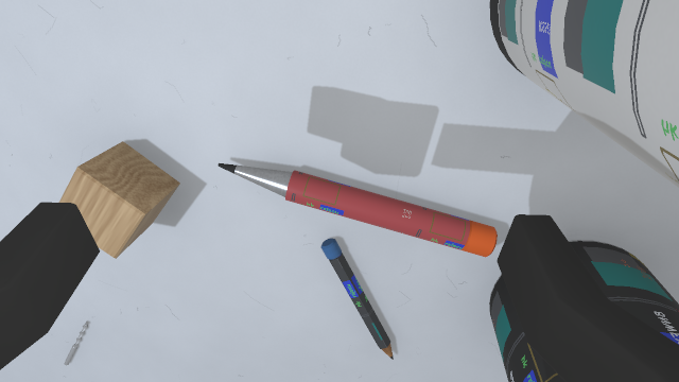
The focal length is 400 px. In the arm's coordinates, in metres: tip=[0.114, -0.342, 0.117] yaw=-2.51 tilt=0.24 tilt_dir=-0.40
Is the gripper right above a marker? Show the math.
Marker: pixel (373, 208)
Where the gripper would land: (340, 130)
Error right in the picture ≈ 0.018 m
Error up in the picture ≈ -0.030 m
Picture right, in the arm's axes = (cos(yaw), sin(yaw)) = (cos(-2.51), sin(-2.51)) = (-0.807, -0.590)
Picture up, in the arm's axes = (-sin(yaw), cos(yaw)) = (0.590, -0.807)
Move = error right · picture right + error up · picture up = 0.018 · (-0.807, -0.590) + (-0.030) · (0.590, -0.807) = (-0.032, 0.014) m
Target = tip + move = (0.114, -0.342) + (-0.032, 0.014) = (0.082, -0.328) m
Length of the move = √((-0.032)² + 0.014²) = 0.035 m
Lined up (within 0.02 m)? 0.035 ≥ 0.02, so no
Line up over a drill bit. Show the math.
Drill bit: pixel (75, 345)
Where the gripper would land: (340, 130)
Error right in the picture ≈ -0.172 m
Error up in the picture ≈ -0.161 m
Picture right, in the arm's axes = (cos(yaw), sin(yaw)) = (cos(-2.51), sin(-2.51)) = (-0.807, -0.590)
Picture up, in the arm's axes = (-sin(yaw), cos(yaw)) = (0.590, -0.807)
Move = error right · picture right + error up · picture up = -0.172 · (-0.807, -0.590) + (-0.161) · (0.590, -0.807) = (0.044, 0.231) m
Target = tip + move = (0.114, -0.342) + (0.044, 0.231) = (0.158, -0.111) m
Length of the move = √(0.044² + 0.231²) = 0.235 m
Lined up before moving (within 0.02 m)? 0.235 ≥ 0.02, so no
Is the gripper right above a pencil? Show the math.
Pencil: pixel (357, 294)
Where the gripper would land: (340, 130)
Error right in the picture ≈ 0.012 m
Error up in the picture ≈ -0.085 m
Picture right, in the arm's axes = (cos(yaw), sin(yaw)) = (cos(-2.51), sin(-2.51)) = (-0.807, -0.590)
Picture up, in the arm's axes = (-sin(yaw), cos(yaw)) = (0.590, -0.807)
Move = error right · picture right + error up · picture up = 0.012 · (-0.807, -0.590) + (-0.085) · (0.590, -0.807) = (-0.060, 0.062) m
Target = tip + move = (0.114, -0.342) + (-0.060, 0.062) = (0.054, -0.280) m
Length of the move = √((-0.060)² + 0.062²) = 0.086 m
Lined up (within 0.02 m)? 0.086 ≥ 0.02, so no
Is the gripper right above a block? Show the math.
Block: pixel (119, 195)
Where the gripper would land: (340, 130)
Error right in the picture ≈ -0.090 m
Error up in the picture ≈ -0.025 m
Picture right, in the arm's axes = (cos(yaw), sin(yaw)) = (cos(-2.51), sin(-2.51)) = (-0.807, -0.590)
Picture up, in the arm's axes = (-sin(yaw), cos(yaw)) = (0.590, -0.807)
Move = error right · picture right + error up · picture up = -0.090 · (-0.807, -0.590) + (-0.025) · (0.590, -0.807) = (0.058, 0.073) m
Target = tip + move = (0.114, -0.342) + (0.058, 0.073) = (0.172, -0.269) m
Length of the move = √(0.058² + 0.073²) = 0.093 m
Lined up (within 0.02 m)? 0.093 ≥ 0.02, so no
